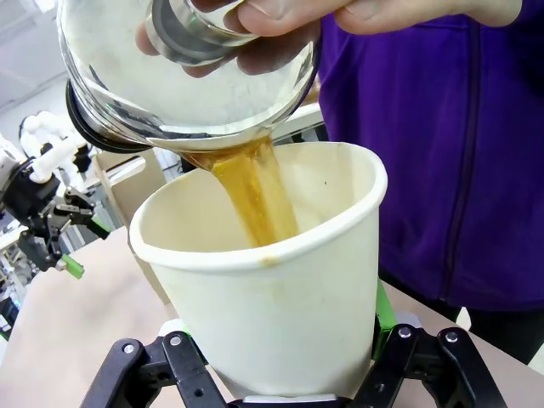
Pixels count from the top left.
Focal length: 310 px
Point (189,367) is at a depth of 8.3 cm.
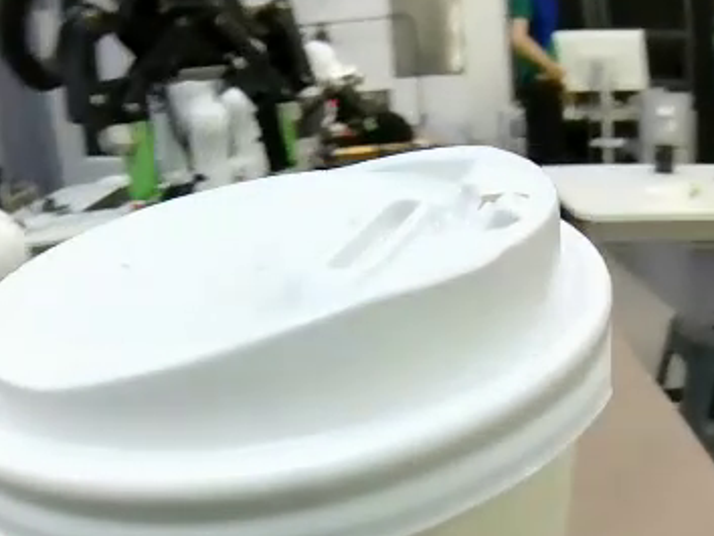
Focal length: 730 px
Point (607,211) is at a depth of 154.9 cm.
